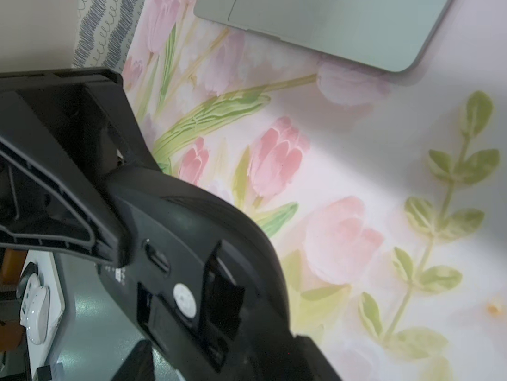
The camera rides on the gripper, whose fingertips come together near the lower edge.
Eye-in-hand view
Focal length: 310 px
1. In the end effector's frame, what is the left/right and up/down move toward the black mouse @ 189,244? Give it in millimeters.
left 10 mm; up 32 mm
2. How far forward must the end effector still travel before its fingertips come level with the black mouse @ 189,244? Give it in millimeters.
10 mm
